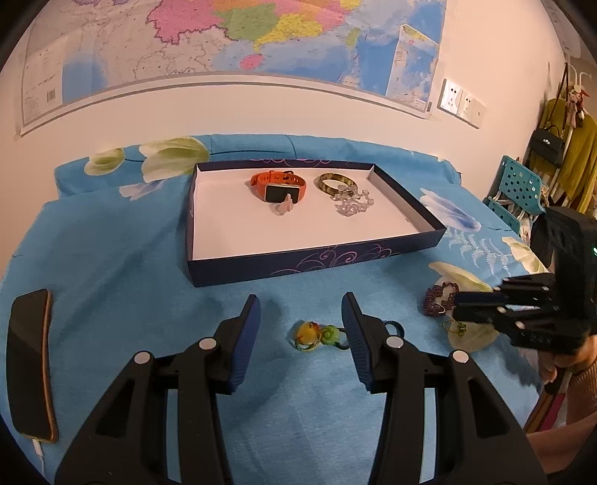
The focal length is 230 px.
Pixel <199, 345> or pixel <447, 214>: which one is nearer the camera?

Pixel <199, 345>.

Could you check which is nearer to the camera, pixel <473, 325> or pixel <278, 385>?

Pixel <278, 385>.

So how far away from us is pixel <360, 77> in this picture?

About 35.0 cm.

